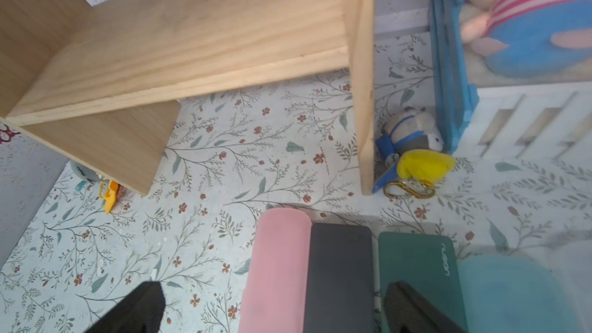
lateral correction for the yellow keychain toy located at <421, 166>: right
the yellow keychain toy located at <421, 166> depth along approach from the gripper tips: 0.173 meters
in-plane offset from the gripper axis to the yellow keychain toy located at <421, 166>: 0.161 meters right and 0.038 meters down
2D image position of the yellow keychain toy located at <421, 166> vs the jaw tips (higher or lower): higher
